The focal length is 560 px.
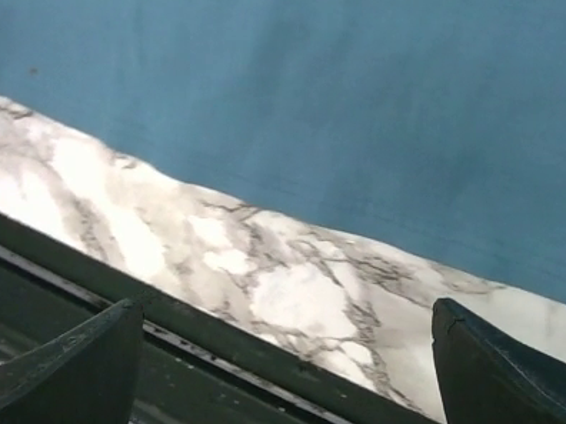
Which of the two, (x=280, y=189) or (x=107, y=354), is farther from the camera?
(x=280, y=189)

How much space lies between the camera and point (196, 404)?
33.1 cm

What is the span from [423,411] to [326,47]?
176 millimetres

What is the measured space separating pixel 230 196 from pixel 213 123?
37 millimetres

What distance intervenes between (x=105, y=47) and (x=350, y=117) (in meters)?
0.138

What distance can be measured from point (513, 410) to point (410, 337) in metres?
0.177

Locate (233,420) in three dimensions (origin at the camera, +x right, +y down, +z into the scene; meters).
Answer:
(-0.029, 0.121, 0.321)

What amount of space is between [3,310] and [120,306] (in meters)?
0.294

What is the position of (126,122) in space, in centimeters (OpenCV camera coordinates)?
(-8.2, -4.7, 30.2)

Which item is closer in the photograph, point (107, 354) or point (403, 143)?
point (107, 354)

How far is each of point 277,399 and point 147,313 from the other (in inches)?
3.63

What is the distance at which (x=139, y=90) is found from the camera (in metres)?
0.294

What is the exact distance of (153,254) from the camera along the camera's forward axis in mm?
317

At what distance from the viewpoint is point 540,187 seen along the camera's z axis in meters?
0.219

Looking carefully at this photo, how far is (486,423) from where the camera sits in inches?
3.91

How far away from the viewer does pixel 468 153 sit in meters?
0.229

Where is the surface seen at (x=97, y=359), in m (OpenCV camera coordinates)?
(-0.038, 0.031, 0.116)

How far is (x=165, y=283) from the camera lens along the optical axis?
31.8 cm

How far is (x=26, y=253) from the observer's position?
0.368 metres

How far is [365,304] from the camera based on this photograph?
0.266 metres

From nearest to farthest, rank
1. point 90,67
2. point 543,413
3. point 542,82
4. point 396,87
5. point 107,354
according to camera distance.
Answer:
1. point 543,413
2. point 107,354
3. point 542,82
4. point 396,87
5. point 90,67

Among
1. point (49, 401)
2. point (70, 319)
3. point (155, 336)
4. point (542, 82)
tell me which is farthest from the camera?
point (70, 319)

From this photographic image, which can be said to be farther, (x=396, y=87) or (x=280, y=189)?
(x=280, y=189)
